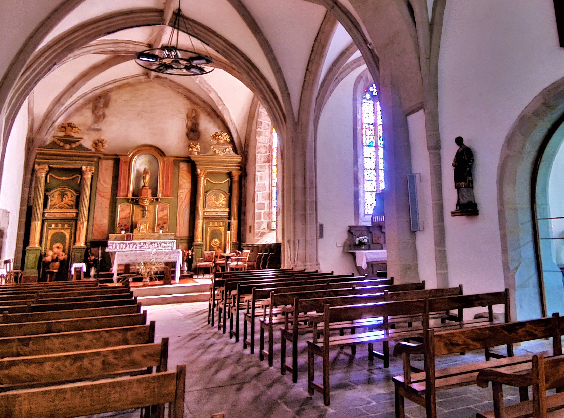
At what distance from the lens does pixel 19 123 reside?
53.3 ft

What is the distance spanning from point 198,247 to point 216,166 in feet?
10.1

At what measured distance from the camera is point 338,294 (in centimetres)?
578

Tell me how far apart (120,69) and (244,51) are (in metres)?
7.60

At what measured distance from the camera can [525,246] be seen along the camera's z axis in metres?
6.12

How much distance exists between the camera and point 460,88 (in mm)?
6910

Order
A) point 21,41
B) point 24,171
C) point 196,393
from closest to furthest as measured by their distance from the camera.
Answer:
point 196,393, point 21,41, point 24,171

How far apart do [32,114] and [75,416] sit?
1838cm

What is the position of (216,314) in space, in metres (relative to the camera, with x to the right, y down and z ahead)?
(-1.12, 1.90, 10.54)

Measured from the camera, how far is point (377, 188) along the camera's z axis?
1531 centimetres

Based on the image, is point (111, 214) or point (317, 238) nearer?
point (317, 238)

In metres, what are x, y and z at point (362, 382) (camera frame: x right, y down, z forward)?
(0.75, 1.53, 4.90)

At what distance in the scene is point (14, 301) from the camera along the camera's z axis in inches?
246

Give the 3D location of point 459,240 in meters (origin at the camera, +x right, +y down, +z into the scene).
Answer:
(2.43, 0.43, 7.05)

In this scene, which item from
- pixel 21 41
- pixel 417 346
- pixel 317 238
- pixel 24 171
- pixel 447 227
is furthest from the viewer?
pixel 24 171

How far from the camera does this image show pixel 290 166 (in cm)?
1408

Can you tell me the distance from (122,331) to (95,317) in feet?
2.55

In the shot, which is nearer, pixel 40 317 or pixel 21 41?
pixel 40 317

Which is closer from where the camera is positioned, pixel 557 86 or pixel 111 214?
pixel 557 86

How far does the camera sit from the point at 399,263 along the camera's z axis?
26.7ft

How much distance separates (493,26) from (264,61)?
26.8 feet

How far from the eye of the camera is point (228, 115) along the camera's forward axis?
21051 mm

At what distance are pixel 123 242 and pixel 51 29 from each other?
7.00 meters
